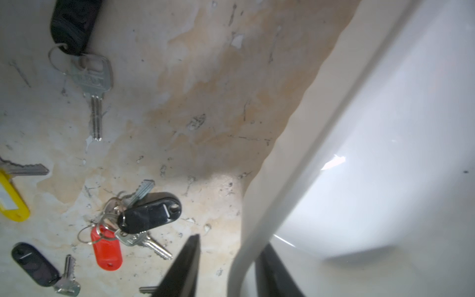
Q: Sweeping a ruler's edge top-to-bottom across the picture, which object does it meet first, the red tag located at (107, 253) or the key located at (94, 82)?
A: the key
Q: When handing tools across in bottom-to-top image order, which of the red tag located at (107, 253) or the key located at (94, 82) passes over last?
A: the key
